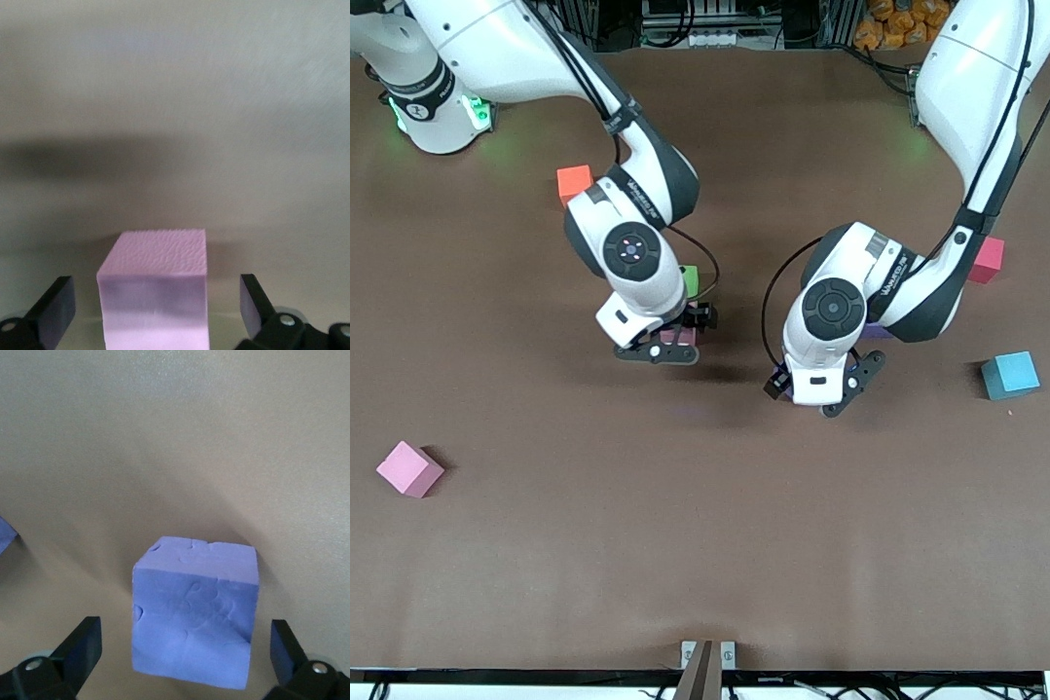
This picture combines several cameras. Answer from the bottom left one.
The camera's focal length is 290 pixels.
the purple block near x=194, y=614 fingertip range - 4 cm
